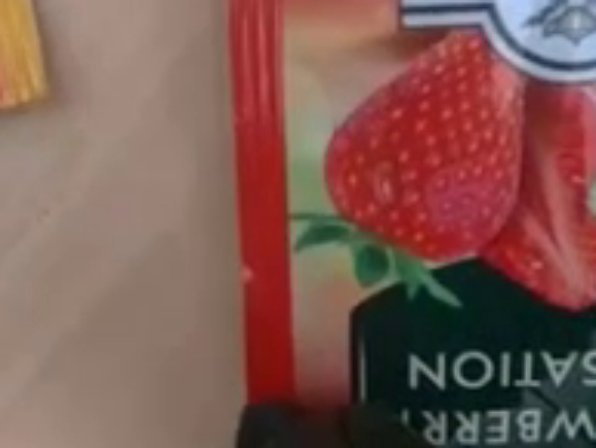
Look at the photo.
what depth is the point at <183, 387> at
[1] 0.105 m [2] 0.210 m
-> [1]
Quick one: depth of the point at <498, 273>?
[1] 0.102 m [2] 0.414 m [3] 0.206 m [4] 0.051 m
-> [1]
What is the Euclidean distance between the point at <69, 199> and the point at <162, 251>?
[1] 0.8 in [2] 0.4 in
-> [2]
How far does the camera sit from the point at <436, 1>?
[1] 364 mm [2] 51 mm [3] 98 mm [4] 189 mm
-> [3]
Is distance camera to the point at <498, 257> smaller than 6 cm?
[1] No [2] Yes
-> [1]
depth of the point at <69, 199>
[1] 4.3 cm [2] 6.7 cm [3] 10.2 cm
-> [3]
